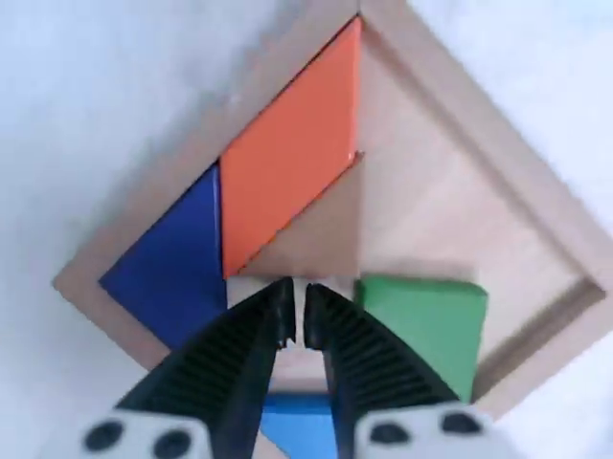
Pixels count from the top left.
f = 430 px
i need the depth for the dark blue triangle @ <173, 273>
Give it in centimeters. 12.3 centimeters
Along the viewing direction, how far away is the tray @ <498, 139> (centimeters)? 11.6 centimeters
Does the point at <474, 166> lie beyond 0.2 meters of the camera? nope
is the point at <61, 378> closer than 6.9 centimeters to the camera nope
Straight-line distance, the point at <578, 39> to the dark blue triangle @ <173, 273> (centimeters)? 12.6 centimeters
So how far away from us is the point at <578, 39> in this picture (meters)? 0.113 meters
